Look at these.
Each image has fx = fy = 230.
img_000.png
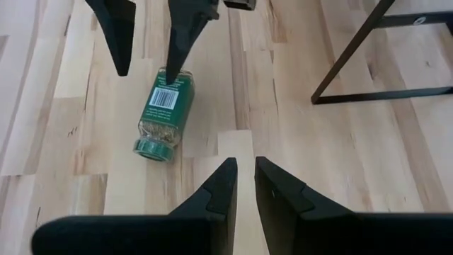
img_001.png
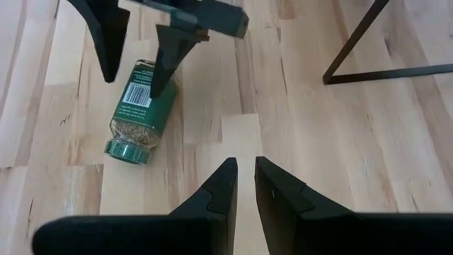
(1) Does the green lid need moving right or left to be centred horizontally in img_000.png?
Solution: right
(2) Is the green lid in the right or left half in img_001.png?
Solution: left
